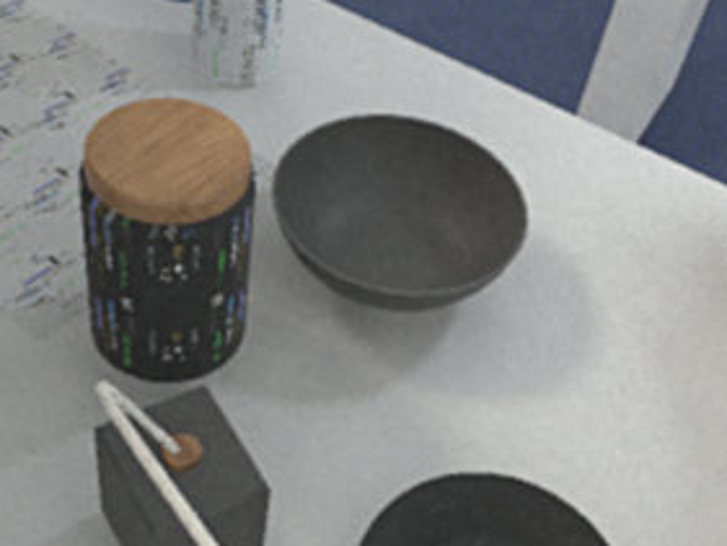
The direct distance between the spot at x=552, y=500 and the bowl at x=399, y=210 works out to 9.4 in.
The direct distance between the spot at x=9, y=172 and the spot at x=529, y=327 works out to 13.8 in.
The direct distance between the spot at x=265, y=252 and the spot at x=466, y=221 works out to 5.3 in.
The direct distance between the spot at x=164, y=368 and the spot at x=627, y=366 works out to 11.2 in.
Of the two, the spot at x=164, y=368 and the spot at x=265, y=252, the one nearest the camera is the spot at x=164, y=368.
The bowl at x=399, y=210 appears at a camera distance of 29.3 in.
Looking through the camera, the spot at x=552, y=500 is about 23.3 in away.
